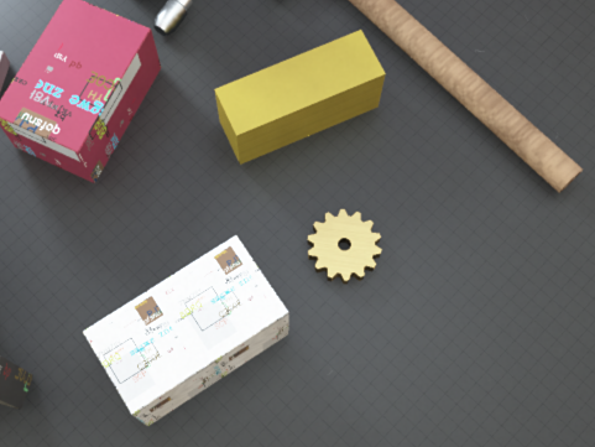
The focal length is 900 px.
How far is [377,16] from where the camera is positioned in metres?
0.742

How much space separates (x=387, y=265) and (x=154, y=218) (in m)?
0.187

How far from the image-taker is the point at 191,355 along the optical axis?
0.596 meters

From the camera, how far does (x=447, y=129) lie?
73.2 centimetres

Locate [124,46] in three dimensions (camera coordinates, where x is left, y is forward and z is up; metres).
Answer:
(0.133, 0.682, 0.136)

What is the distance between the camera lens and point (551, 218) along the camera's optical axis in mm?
709

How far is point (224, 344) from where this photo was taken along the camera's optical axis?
0.599 m

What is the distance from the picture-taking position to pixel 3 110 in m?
0.663

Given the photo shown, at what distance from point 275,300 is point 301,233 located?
10.5 cm

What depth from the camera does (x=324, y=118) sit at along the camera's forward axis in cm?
71.0

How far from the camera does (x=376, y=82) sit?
691mm

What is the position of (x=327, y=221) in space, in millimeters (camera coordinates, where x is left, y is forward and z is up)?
(-23, 693, 2)

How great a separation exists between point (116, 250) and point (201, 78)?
0.162 metres

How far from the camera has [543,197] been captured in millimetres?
714

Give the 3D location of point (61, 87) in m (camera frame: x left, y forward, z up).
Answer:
(0.179, 0.670, 0.103)
